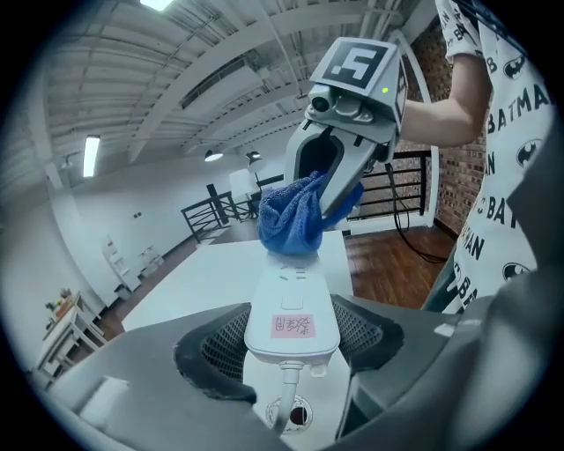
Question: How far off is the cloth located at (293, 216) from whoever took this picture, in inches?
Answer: 4.7

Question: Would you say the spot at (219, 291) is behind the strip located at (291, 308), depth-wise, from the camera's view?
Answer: yes

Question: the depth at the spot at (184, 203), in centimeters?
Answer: 352.7

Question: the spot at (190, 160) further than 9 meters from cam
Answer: no

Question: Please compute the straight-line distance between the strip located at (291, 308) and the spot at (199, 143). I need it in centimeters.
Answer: 485.6

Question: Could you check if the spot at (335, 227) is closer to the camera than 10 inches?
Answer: no

